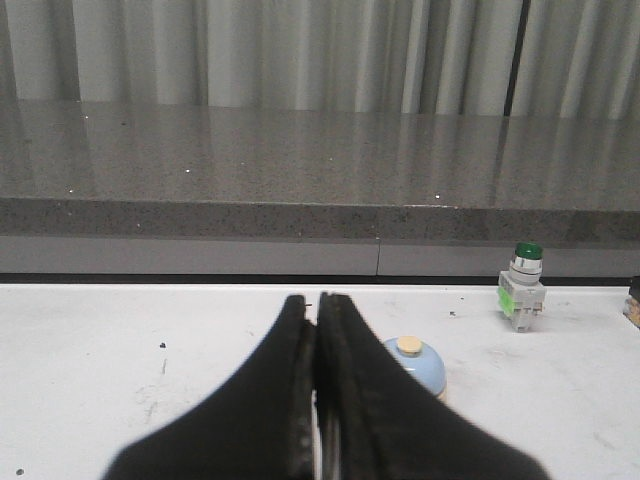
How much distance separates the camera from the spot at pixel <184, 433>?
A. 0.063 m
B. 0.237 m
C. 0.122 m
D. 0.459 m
A.
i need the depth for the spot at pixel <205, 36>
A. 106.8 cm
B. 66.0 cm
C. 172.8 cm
A.
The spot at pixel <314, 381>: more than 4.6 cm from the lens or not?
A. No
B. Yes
B.
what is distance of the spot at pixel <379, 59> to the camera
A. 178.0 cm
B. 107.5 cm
B.
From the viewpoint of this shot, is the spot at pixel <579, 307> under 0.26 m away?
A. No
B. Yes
A.
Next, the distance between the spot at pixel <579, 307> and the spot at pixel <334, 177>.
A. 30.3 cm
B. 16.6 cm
A.
